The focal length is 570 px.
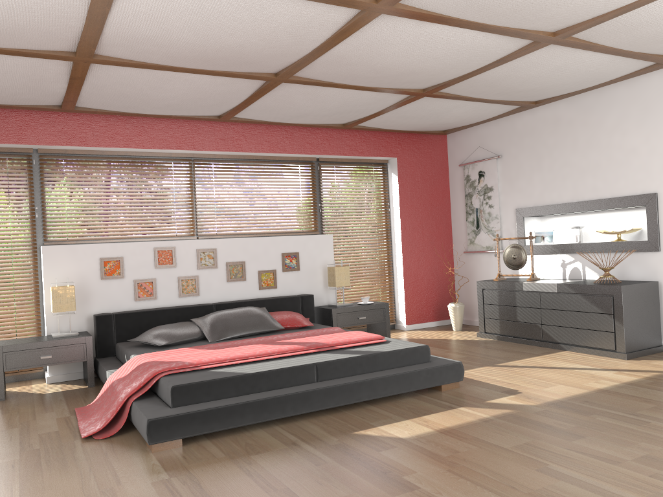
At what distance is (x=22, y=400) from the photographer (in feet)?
14.5

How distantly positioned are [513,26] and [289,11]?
1.44 m

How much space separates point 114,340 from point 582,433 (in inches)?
152

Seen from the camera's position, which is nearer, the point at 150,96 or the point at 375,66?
the point at 375,66

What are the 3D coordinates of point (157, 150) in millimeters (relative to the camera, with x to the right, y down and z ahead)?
(-1714, -967, 5660)

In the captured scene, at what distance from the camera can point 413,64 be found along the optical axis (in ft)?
13.4

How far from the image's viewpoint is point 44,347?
181 inches

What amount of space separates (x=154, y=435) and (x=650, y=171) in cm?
454

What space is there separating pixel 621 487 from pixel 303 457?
1429mm

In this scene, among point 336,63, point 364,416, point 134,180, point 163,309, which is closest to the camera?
point 364,416

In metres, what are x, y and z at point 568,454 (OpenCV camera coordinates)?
(1.13, 0.98, 2.72)

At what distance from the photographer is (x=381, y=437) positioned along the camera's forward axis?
3.11m

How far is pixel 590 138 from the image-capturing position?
5.53m

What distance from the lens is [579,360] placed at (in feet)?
15.7

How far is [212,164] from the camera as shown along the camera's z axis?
604 cm

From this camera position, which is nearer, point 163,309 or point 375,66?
point 375,66

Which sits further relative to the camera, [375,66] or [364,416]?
[375,66]

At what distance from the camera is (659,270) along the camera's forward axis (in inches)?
197

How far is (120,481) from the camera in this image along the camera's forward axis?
269 cm

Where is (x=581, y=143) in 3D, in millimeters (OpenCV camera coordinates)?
(2449, -1030, 5619)

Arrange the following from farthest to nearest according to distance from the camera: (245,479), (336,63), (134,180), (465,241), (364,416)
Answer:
(465,241), (134,180), (336,63), (364,416), (245,479)

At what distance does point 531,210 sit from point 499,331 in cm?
136

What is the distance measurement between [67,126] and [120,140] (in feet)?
1.51
